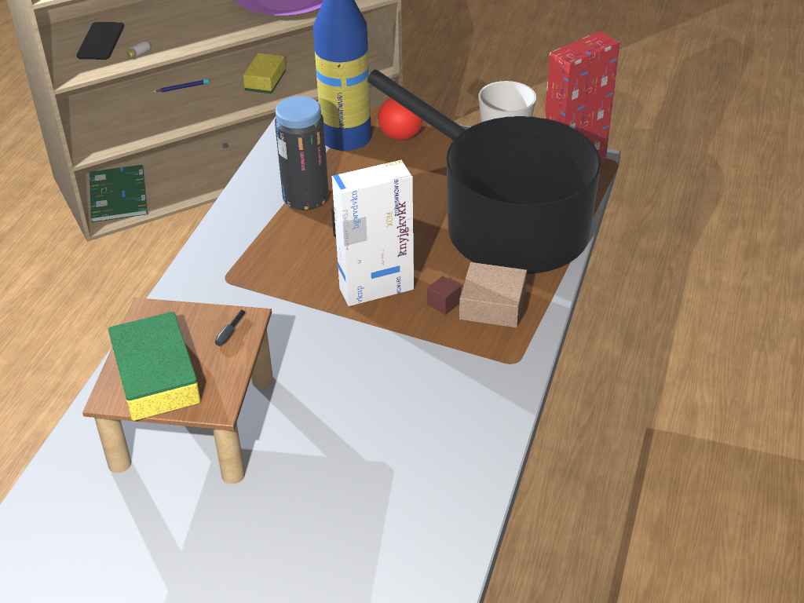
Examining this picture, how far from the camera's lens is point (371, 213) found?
1418 millimetres

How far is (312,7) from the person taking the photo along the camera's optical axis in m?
2.550

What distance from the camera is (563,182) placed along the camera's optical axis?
1648 millimetres

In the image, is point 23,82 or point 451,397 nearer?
point 451,397

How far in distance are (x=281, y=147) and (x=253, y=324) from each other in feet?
1.136

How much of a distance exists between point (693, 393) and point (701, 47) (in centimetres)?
129.3

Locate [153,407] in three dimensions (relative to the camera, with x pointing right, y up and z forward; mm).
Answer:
(-257, -109, 1221)

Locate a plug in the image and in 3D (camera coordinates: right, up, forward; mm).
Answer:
(228, 330), at (-192, -32, 1310)

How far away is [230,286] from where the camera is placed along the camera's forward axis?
1537 mm

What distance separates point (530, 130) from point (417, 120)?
0.651 feet

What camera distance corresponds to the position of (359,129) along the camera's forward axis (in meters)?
1.741

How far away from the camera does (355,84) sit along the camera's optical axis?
1.688m

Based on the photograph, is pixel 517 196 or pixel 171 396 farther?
pixel 517 196

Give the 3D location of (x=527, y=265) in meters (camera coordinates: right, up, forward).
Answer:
(0.163, 0.046, 1.534)

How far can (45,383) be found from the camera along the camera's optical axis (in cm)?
227.7

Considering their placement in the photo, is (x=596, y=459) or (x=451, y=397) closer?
(x=451, y=397)

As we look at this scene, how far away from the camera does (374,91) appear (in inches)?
114.25

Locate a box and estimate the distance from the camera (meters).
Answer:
(584, 87), 1.603 meters

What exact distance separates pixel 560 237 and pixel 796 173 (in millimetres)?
1434
